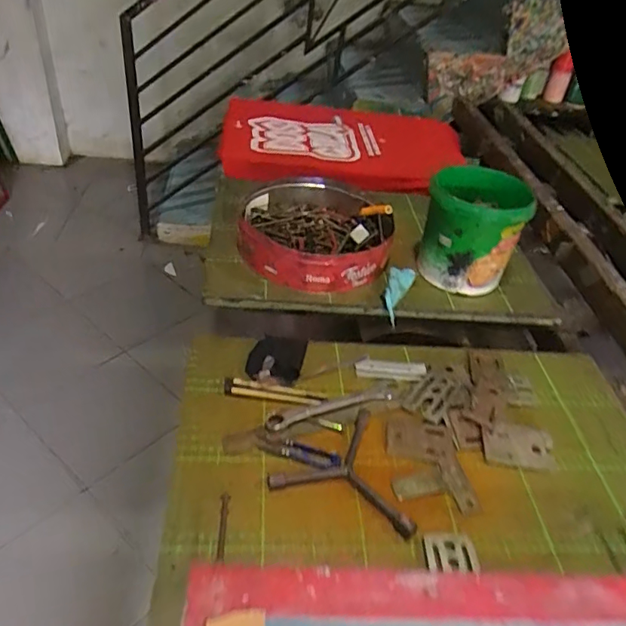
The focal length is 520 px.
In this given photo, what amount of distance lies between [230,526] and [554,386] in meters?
0.491

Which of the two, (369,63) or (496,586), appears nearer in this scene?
(496,586)

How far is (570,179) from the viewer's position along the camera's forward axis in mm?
1201

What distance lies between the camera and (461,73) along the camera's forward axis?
191.1 centimetres

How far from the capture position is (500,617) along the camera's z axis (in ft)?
1.498

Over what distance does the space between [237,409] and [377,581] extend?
254mm

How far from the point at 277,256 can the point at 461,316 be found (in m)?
0.312

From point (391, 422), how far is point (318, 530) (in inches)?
6.76

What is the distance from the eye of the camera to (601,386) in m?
0.740

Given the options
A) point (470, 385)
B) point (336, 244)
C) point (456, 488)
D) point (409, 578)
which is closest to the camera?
point (409, 578)

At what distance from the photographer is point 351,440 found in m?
0.613

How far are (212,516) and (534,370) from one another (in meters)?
0.495

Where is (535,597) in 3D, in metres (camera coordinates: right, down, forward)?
(0.202, 0.258, 0.474)

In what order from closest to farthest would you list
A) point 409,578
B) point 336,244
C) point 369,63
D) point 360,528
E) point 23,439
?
point 409,578, point 360,528, point 336,244, point 23,439, point 369,63

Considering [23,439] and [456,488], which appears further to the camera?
[23,439]

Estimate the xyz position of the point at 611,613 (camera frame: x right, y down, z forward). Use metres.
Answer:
(0.268, 0.270, 0.471)

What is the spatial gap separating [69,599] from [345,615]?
47.36 inches

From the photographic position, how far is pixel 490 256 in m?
0.819

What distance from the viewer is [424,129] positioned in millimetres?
1413

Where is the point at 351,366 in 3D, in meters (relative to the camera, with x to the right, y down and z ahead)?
(0.053, 0.073, 0.715)

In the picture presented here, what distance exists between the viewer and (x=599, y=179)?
128.8 centimetres

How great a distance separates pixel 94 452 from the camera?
1.733m

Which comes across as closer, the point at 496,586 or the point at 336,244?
the point at 496,586
